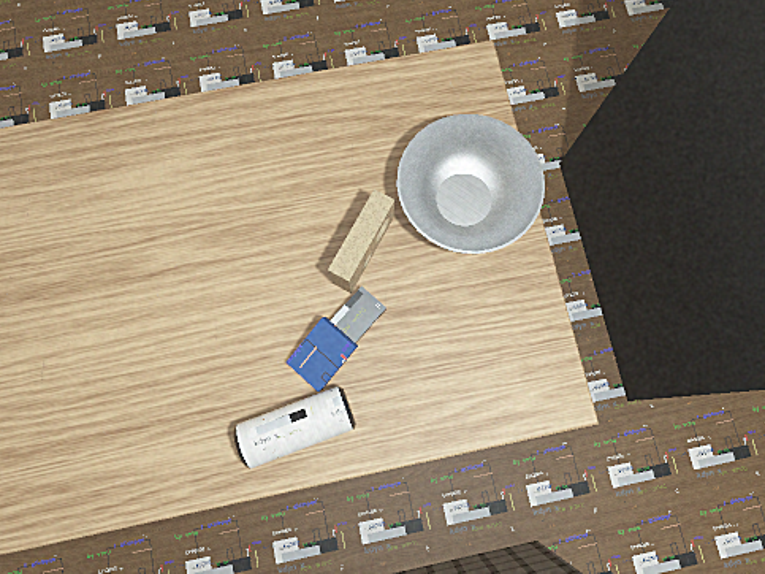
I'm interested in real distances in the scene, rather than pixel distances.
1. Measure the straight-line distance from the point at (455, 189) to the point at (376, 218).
140 millimetres
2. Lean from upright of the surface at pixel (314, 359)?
68°
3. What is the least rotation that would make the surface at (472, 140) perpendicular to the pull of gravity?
55°
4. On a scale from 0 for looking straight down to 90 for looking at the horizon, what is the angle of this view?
12°
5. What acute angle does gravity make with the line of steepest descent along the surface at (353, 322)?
90°
